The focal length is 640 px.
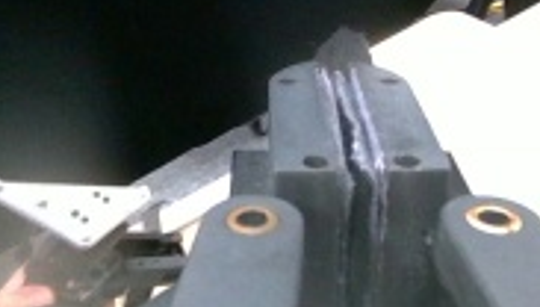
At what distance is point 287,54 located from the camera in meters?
1.587

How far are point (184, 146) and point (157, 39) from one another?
301mm

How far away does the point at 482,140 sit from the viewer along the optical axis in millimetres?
567

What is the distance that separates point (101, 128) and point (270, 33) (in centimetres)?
45.1

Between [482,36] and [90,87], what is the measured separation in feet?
3.291

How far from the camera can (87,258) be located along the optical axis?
16.27 inches

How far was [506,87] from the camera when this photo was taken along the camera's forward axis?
58.0 cm

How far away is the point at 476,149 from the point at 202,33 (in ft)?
3.229

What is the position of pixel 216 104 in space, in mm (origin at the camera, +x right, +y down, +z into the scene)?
(-129, -122, 1571)

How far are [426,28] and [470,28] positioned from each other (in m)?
0.045

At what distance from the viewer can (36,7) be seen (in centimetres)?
125.8

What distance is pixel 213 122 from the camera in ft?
5.243

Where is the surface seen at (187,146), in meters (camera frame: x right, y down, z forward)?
(-0.203, -0.021, 1.596)

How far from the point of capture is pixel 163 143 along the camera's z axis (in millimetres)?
1560

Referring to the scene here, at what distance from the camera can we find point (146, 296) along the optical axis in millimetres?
442

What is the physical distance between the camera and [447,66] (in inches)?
23.63

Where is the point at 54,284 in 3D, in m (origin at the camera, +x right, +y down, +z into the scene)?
(-0.130, 0.078, 0.401)

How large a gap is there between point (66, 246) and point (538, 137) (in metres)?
0.390
